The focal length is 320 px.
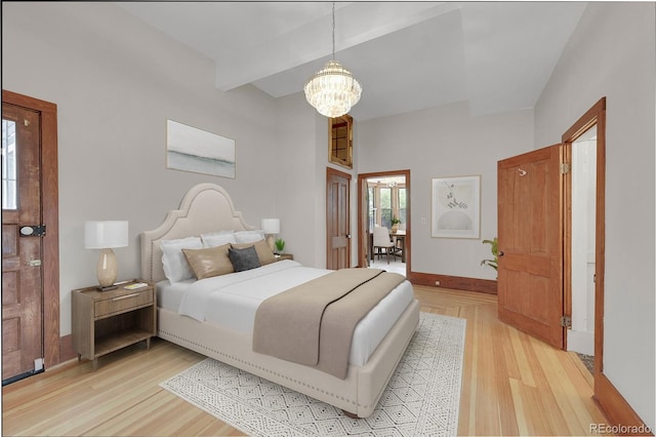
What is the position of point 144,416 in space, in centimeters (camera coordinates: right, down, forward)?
(-117, 126, 206)

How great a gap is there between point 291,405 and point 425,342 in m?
1.52

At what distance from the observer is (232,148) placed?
421 cm

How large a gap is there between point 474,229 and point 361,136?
101 inches

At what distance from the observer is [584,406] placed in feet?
7.05

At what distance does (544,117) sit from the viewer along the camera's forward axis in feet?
12.9

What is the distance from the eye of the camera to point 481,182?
16.2 ft

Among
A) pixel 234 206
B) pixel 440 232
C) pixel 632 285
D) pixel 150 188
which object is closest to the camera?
pixel 632 285

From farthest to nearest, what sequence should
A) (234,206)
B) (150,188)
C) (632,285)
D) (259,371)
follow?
1. (234,206)
2. (150,188)
3. (259,371)
4. (632,285)

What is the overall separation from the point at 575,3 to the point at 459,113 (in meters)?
2.65

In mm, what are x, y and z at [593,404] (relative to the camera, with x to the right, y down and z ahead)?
(1781, 1246, 2162)

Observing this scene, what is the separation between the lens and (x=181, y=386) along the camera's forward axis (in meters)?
2.38

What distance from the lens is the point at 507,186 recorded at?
3.60m

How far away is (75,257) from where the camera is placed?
273cm

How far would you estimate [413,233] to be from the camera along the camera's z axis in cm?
552

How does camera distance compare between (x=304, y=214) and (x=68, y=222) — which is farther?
(x=304, y=214)

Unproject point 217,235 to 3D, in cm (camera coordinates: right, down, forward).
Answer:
(-128, 20, 375)

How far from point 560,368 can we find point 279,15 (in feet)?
13.0

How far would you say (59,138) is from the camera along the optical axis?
8.60 feet

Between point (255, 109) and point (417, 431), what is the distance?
4.23m

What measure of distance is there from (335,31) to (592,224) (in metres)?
3.00

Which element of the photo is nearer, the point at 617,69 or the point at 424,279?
the point at 617,69
